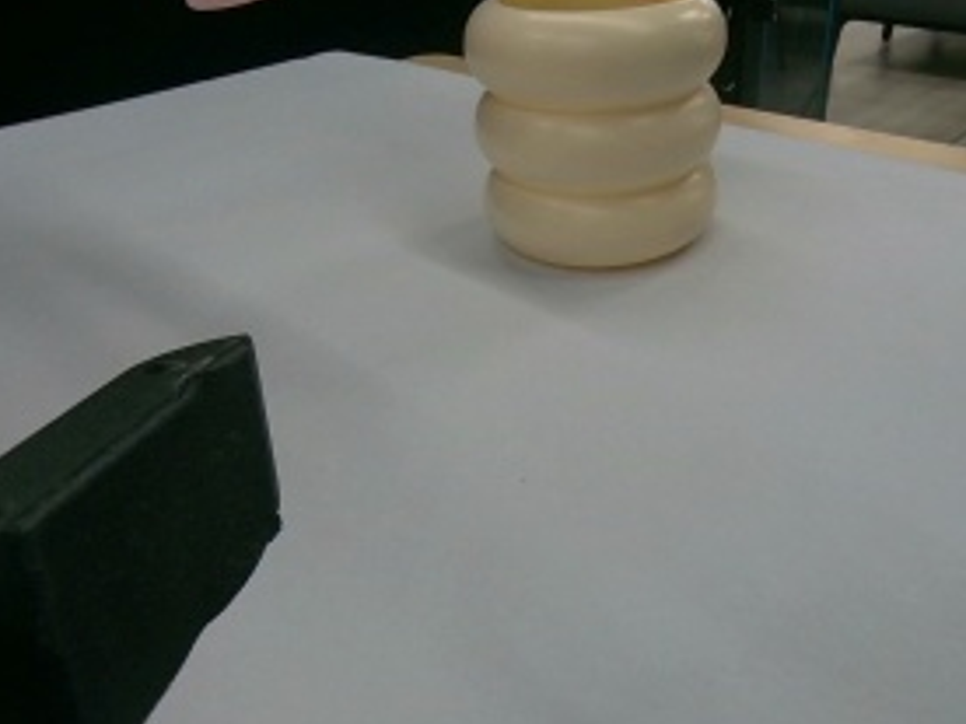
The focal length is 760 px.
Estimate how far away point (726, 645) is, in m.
0.170
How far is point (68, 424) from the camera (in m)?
0.067
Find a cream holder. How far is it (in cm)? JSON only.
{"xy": [593, 50], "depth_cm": 26.5}
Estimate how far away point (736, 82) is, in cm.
161.3
